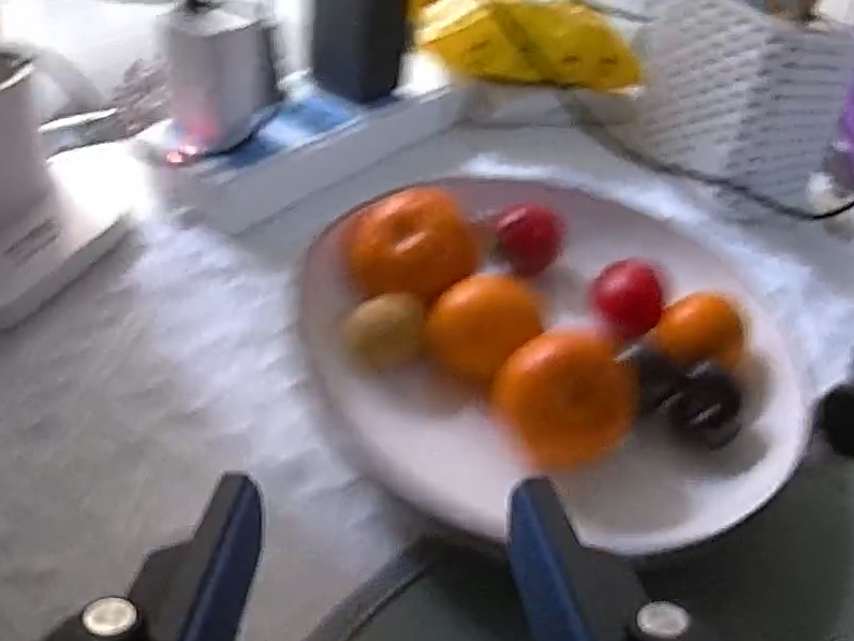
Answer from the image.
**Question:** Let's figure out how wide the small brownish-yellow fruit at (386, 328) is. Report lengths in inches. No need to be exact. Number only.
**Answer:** 1

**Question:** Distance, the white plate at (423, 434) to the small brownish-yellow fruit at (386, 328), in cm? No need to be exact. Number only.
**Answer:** 3

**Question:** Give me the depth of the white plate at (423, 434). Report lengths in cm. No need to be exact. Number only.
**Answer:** 20

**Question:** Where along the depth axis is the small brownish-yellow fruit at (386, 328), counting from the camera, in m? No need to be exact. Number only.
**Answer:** 0.20

